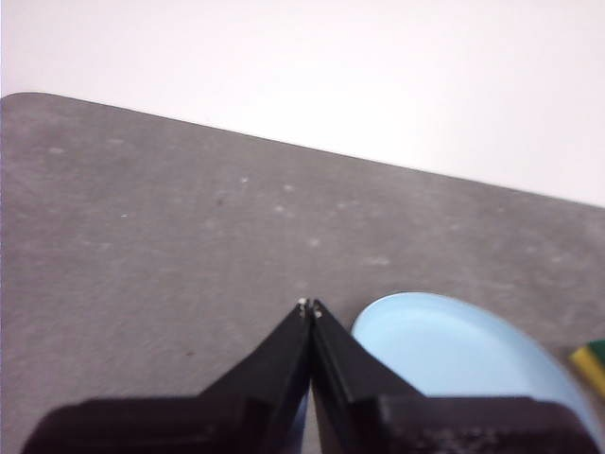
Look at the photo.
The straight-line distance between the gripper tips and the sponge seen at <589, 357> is 16.7 in.
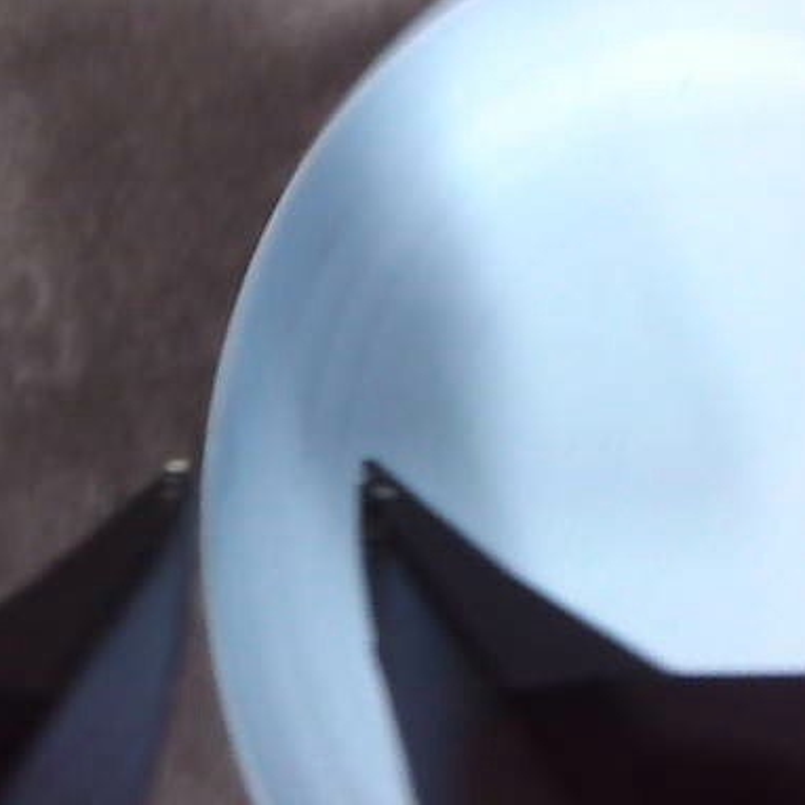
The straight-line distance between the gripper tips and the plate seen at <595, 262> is 3.5 in.
